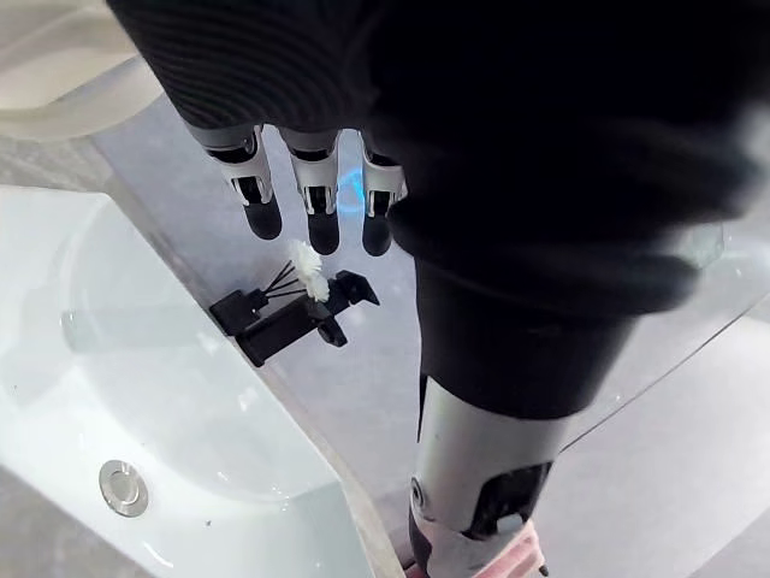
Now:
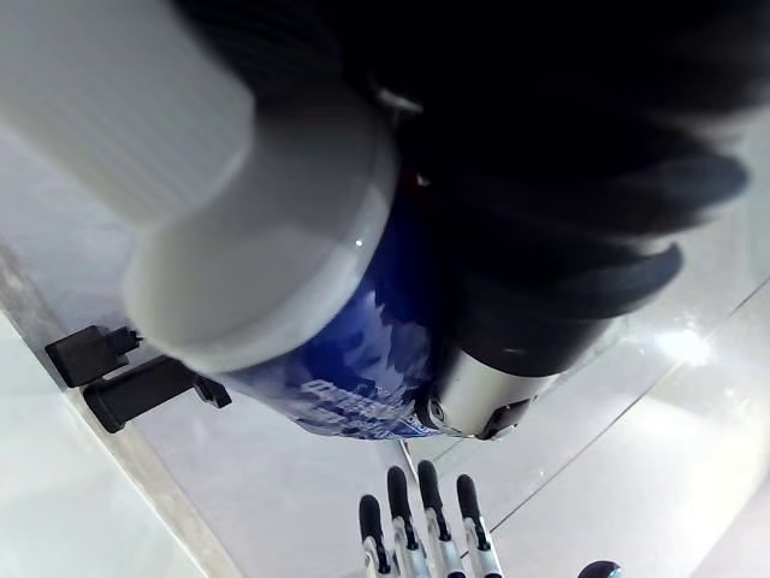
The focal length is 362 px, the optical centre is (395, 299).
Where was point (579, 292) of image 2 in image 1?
on the gripper
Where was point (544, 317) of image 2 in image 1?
on the gripper
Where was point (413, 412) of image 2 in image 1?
on the gripper
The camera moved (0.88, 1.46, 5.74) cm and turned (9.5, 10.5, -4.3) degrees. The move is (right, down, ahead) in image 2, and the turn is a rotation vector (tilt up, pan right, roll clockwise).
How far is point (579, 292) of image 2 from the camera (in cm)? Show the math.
Same point in image 1: it moves with the camera, so can't triangulate
Estimated depth ≈ 6.6 cm
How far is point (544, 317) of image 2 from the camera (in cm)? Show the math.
Same point in image 1: it moves with the camera, so can't triangulate
Estimated depth ≈ 7.0 cm
